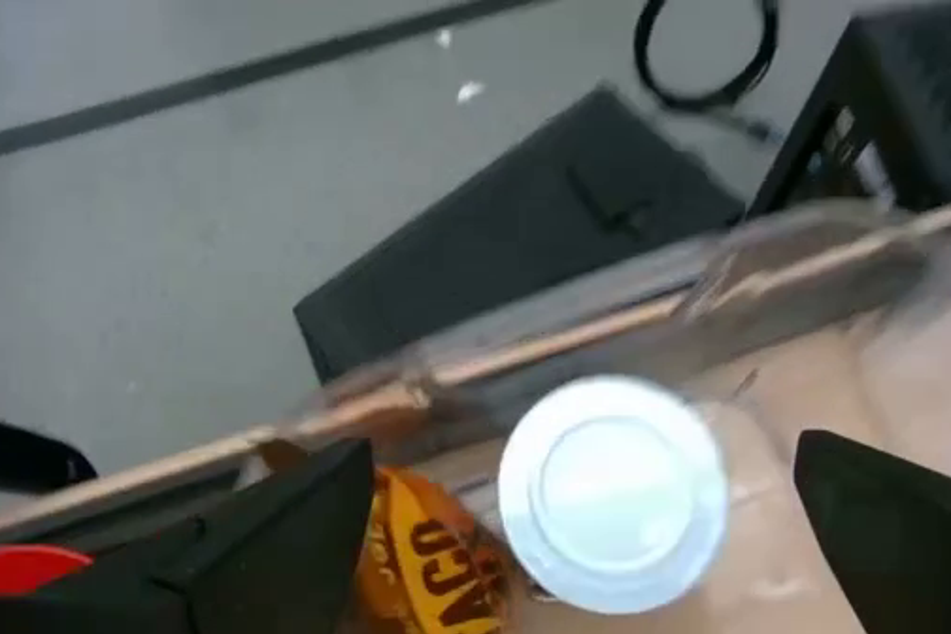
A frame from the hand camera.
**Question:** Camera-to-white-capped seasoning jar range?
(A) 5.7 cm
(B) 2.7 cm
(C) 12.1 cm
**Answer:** (C)

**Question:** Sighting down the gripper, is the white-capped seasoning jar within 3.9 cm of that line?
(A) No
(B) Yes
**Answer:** (B)

